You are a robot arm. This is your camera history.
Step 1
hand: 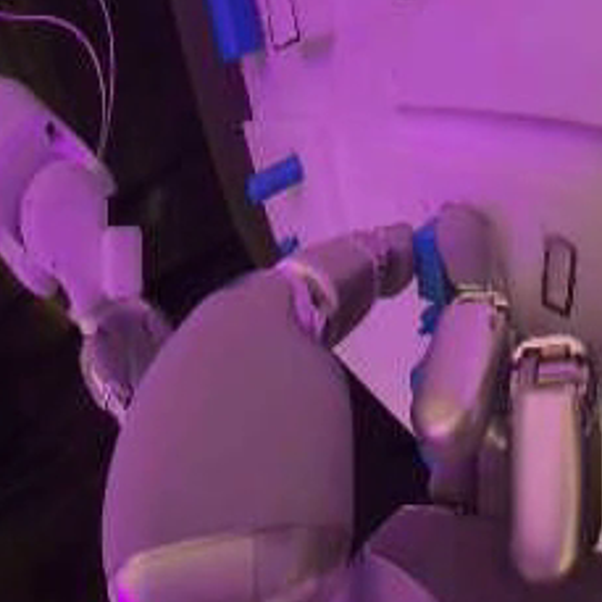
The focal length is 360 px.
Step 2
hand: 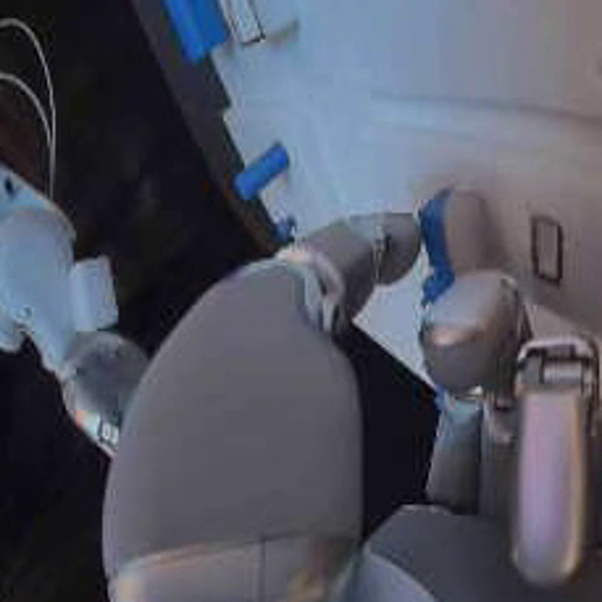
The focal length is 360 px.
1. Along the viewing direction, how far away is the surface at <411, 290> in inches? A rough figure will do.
9
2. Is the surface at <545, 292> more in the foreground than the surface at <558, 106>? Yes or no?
No
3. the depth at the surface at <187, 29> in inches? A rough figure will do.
9
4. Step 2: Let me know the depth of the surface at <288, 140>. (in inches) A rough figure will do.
10
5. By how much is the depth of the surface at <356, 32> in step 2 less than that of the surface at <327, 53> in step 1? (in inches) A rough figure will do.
2
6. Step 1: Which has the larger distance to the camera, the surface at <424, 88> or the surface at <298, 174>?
surface at <298, 174>
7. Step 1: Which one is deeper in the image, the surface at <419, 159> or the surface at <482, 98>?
surface at <419, 159>
